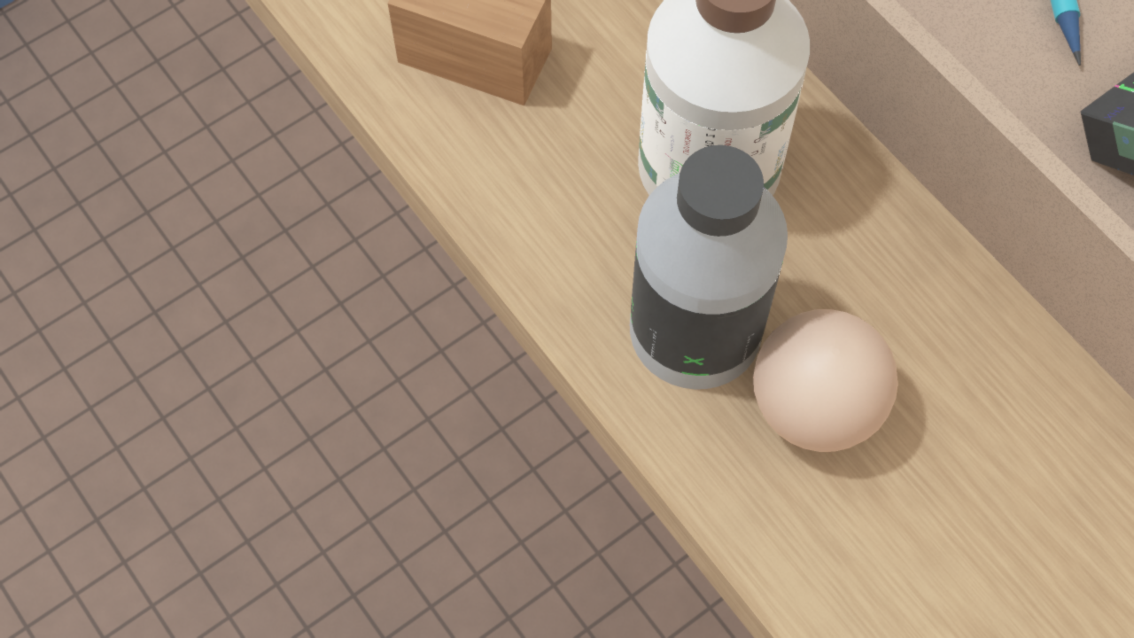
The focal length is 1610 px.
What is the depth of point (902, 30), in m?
0.654
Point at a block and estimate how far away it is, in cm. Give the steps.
Position in the image: (476, 42)
Endpoints: (396, 53), (548, 53)
Span in pixels = 548 − 396 = 152 px
True span ≈ 6.9 cm
Depth = focal length × true span ÷ span in pixels = 1610 × 6.9 ÷ 152 = 73.1 cm
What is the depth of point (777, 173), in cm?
68.8
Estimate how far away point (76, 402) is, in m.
1.601
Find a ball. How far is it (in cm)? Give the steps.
Position in the image: (825, 380)
Endpoints: (774, 329), (876, 431)
Span in pixels = √((876 − 774)² + (431 − 329)²) = 144 px
True span ≈ 5.5 cm
Depth = focal length × true span ÷ span in pixels = 1610 × 5.5 ÷ 144 = 61.5 cm
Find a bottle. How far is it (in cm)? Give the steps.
Position in the image: (706, 269)
Endpoints: (634, 260), (779, 273)
Span in pixels = √((779 − 634)² + (273 − 260)²) = 146 px
True span ≈ 5.4 cm
Depth = focal length × true span ÷ span in pixels = 1610 × 5.4 ÷ 146 = 59.5 cm
